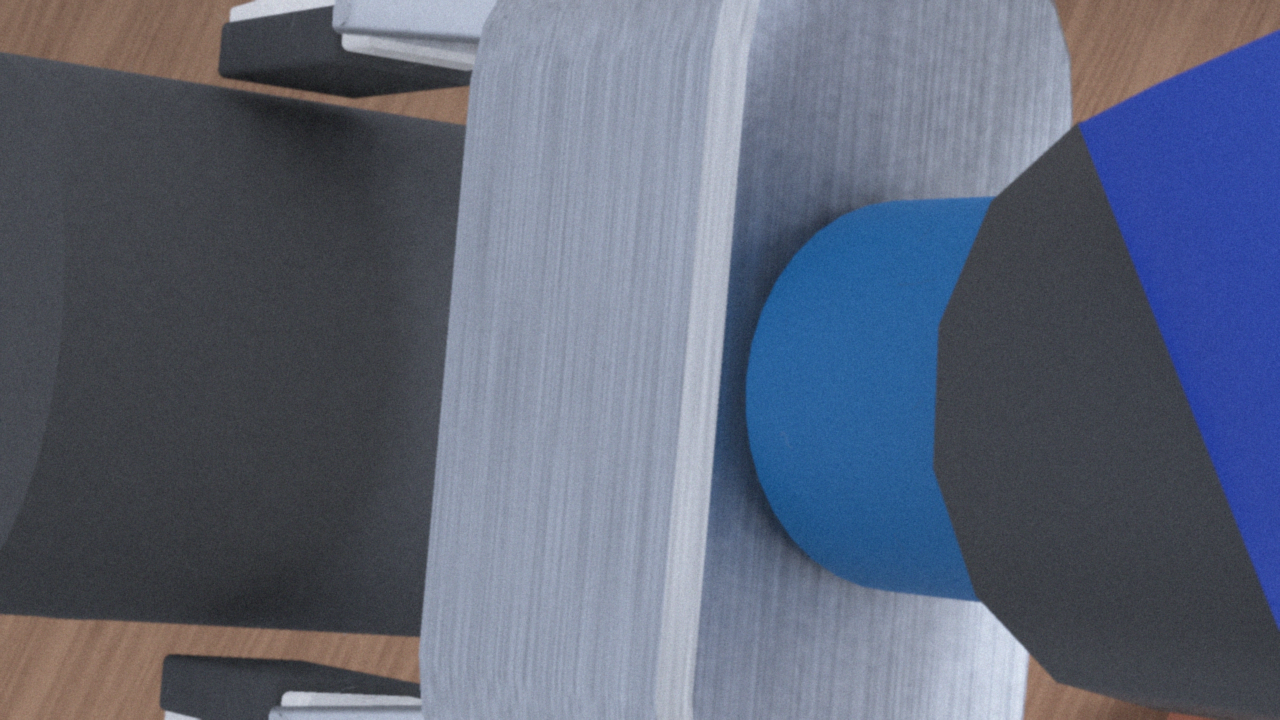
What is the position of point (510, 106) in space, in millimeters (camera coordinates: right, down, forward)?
(-17, -32, 411)

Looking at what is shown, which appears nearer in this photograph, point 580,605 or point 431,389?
point 580,605

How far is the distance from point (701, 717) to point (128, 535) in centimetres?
14.6

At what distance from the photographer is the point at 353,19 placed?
0.48 metres

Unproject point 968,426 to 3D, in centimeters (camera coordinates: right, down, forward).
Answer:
(3.3, 0.7, 32.3)

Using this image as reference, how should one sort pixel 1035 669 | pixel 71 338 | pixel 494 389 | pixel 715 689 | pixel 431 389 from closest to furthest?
pixel 715 689 < pixel 494 389 < pixel 71 338 < pixel 431 389 < pixel 1035 669

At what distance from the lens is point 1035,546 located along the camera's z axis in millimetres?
319

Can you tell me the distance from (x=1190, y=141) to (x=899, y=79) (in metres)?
0.12

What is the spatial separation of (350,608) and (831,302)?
184 mm

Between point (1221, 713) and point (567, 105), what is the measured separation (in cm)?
12.0

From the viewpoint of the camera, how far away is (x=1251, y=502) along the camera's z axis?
11.10 inches

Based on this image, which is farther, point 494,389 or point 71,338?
point 71,338

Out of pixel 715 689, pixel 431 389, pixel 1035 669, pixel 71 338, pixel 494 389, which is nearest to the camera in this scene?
pixel 715 689

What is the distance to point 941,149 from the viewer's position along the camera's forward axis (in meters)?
0.39

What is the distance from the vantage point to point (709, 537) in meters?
0.37

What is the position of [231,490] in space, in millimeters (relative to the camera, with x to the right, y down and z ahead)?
(-63, 20, 493)

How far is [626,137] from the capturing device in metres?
0.39

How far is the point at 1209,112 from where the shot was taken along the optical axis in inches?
10.47

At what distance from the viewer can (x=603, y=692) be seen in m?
0.38

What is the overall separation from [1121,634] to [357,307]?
0.21 meters

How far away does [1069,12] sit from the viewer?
84.9 cm

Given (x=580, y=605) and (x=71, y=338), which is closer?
(x=580, y=605)

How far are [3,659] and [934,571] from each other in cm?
53.1
